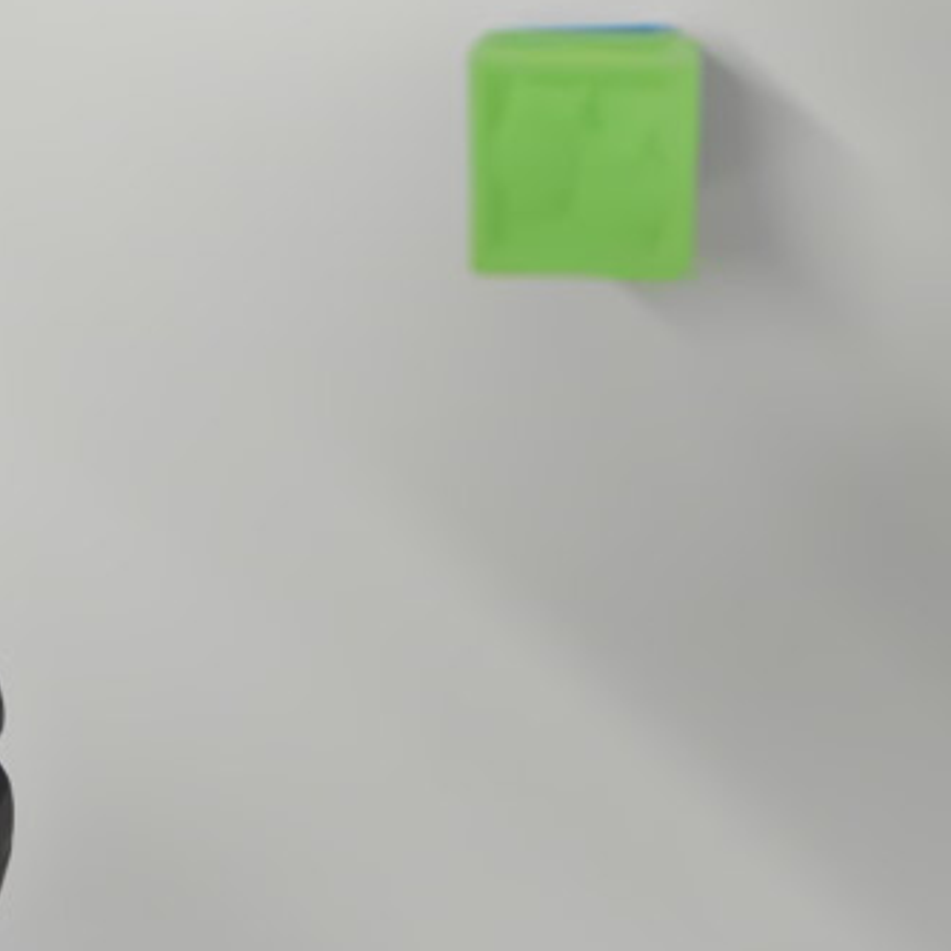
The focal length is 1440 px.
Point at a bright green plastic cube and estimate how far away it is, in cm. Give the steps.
Pixel: (581, 112)
Opposite edges: (472, 154), (698, 154)
Apparent span = 698 - 472 = 226 px
Physical span ≈ 5.3 cm
Depth = focal length * physical span / apparent span = 1440 * 5.3 / 226 = 33.8 cm
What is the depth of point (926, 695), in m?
0.498
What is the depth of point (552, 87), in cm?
33.9
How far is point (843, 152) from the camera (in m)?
0.446
